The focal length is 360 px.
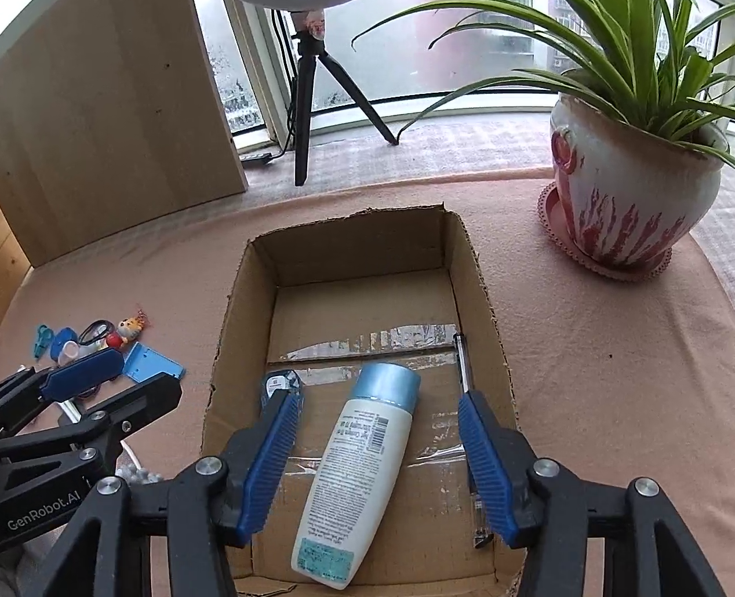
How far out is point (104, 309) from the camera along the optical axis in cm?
36.8

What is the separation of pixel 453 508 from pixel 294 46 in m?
0.57

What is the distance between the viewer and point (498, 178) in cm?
38.3

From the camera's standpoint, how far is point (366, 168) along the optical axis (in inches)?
17.24

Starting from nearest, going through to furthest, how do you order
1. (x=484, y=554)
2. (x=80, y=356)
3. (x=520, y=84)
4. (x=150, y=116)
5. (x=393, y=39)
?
(x=520, y=84) → (x=484, y=554) → (x=80, y=356) → (x=150, y=116) → (x=393, y=39)

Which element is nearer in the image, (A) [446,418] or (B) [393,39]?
(A) [446,418]

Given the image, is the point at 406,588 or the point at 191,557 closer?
the point at 191,557

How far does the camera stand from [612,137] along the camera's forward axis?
7.05 inches

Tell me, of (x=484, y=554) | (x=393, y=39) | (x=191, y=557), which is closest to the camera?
(x=191, y=557)

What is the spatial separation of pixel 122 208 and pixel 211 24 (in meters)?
0.32

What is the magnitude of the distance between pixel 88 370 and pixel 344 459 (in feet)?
0.53

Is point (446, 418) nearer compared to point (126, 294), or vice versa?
point (446, 418)

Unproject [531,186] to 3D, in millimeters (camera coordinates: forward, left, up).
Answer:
(364, -186, 128)

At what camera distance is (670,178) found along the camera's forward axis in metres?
0.17

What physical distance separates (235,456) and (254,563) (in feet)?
0.57

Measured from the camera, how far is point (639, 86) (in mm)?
153

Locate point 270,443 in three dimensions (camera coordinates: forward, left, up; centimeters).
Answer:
(8.9, 2.6, -3.9)

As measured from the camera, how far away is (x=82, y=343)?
325 millimetres

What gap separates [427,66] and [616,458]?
556 millimetres

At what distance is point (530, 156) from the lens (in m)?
0.41

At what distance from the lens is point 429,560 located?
0.560 feet

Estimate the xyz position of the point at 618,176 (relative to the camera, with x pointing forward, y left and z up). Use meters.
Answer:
(0.190, -0.171, 0.085)

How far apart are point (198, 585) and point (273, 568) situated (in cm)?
19.0
